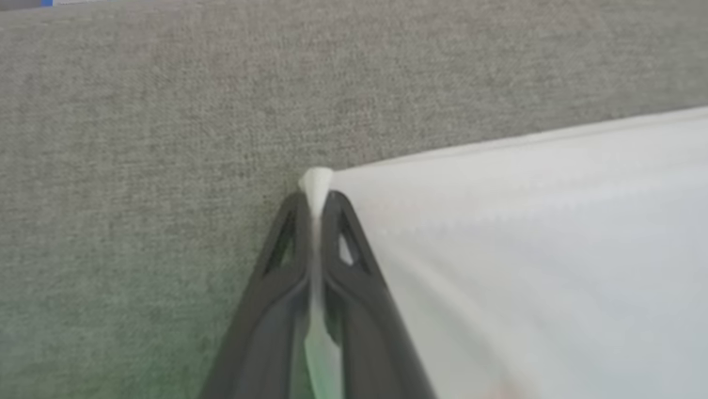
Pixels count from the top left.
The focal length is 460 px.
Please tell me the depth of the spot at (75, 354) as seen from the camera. 9.8 cm
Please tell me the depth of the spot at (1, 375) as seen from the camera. 9.6 cm
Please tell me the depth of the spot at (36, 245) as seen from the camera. 10.1 cm
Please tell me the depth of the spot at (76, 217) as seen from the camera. 10.2 cm
